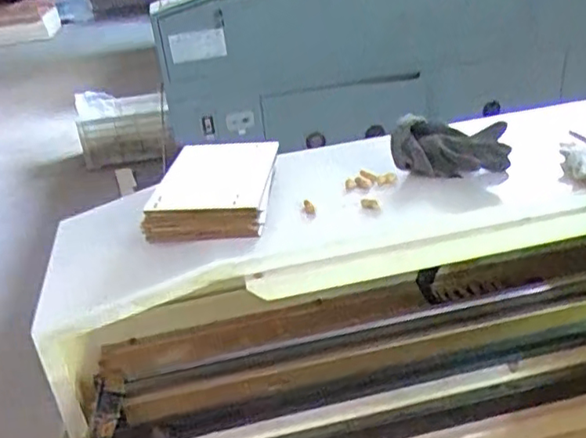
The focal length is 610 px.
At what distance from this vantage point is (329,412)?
774mm

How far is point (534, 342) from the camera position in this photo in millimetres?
803

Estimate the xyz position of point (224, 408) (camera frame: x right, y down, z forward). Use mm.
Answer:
(-83, 231, 744)

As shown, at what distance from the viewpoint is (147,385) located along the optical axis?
74.7cm

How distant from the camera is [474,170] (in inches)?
29.17

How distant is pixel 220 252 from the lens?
0.672 metres

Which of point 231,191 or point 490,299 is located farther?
point 490,299

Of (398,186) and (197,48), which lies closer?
(398,186)

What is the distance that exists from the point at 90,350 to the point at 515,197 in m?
0.658

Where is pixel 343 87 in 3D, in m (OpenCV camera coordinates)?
(0.159, -0.416, 1.932)

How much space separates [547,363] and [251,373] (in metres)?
0.392

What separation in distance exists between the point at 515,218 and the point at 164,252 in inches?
15.83

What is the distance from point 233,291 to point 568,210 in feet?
1.526

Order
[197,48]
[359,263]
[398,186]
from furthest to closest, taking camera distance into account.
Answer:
1. [197,48]
2. [398,186]
3. [359,263]

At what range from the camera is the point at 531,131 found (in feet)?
2.565

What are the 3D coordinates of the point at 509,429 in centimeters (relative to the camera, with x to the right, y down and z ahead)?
(28.1, 27.4, 79.6)

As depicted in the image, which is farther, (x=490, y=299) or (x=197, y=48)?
(x=197, y=48)

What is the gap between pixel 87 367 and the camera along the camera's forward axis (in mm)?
957

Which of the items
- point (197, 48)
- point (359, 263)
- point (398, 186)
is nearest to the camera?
point (359, 263)

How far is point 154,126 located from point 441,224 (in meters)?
2.318

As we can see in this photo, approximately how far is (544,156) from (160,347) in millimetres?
600

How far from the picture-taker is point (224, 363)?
0.755 m

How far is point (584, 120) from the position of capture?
83.4cm
